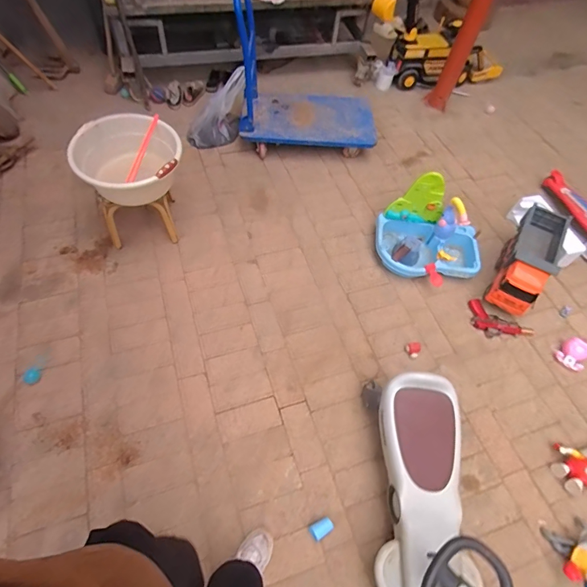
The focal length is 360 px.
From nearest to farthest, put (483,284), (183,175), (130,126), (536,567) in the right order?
(536,567) < (130,126) < (483,284) < (183,175)

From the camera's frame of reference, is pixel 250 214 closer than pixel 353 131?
Yes

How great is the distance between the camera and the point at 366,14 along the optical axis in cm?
225.7

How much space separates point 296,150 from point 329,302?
994mm

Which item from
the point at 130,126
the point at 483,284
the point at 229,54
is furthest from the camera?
the point at 229,54

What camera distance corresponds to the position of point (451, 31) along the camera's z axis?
7.556 feet

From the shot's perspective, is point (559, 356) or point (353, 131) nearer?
point (559, 356)

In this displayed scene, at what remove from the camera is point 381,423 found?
1.226 meters

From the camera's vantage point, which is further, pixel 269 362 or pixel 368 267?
pixel 368 267

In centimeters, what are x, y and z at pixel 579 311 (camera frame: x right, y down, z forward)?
(127.1, 8.0, 167.9)

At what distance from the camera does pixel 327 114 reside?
2.060 m

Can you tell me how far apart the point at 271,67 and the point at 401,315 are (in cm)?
178.6

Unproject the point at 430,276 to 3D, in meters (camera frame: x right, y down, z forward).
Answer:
(0.606, -0.075, 1.649)

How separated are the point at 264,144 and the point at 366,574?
6.344ft

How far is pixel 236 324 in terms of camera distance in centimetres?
153.1

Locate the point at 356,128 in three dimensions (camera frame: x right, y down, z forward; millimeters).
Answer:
(345, -911, 2033)

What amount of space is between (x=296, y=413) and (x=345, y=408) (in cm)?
18.8

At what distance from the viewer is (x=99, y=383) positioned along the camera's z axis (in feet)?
4.408

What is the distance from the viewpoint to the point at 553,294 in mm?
1709

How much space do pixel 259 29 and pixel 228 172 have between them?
1120mm

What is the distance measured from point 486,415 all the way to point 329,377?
60.9 cm

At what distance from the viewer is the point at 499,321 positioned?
1622 millimetres

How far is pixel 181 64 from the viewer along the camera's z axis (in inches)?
86.21
